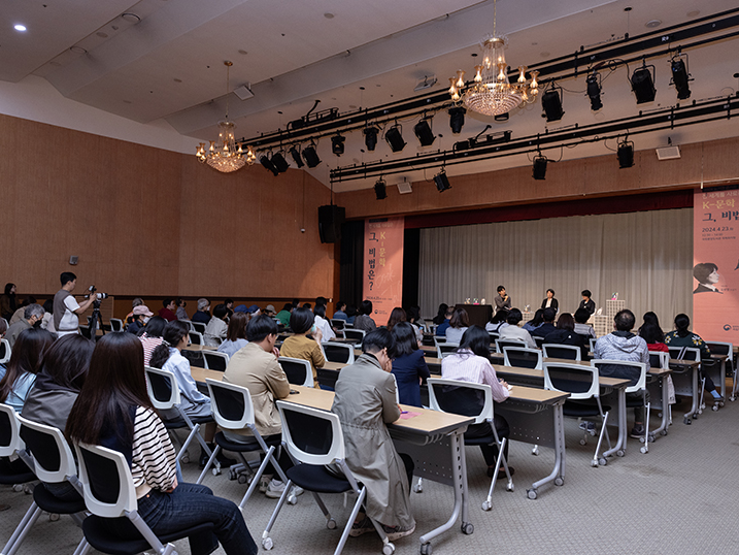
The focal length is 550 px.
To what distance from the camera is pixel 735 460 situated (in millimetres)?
4725

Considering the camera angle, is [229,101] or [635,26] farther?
[229,101]

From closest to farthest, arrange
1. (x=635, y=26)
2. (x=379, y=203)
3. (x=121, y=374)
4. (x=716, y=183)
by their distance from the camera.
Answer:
1. (x=121, y=374)
2. (x=635, y=26)
3. (x=716, y=183)
4. (x=379, y=203)

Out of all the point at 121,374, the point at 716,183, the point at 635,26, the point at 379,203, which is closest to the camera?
the point at 121,374

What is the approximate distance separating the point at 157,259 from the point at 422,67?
311 inches

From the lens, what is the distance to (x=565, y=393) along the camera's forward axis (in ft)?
12.6

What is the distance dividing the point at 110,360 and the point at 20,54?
9724 millimetres

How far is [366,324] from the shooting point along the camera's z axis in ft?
27.5

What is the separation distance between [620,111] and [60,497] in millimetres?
10243

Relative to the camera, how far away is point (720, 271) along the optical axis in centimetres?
1065

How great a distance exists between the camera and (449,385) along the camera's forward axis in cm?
375

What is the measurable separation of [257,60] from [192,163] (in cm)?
537

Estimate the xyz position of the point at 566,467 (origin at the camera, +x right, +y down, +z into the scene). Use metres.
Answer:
(1.60, 1.55, 4.46)

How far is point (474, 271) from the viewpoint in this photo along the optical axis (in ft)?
56.8

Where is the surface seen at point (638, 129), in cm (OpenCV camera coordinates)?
(507, -279, 1033)

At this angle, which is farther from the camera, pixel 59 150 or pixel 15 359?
pixel 59 150

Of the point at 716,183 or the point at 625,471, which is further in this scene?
the point at 716,183

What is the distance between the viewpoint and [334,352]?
637cm

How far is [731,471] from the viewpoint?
4.42 m

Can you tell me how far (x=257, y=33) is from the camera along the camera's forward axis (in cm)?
808

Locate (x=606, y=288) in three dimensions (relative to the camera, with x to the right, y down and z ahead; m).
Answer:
(6.37, 0.29, 14.73)

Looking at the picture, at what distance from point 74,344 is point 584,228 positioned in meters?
14.7

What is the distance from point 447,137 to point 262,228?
5.71 m
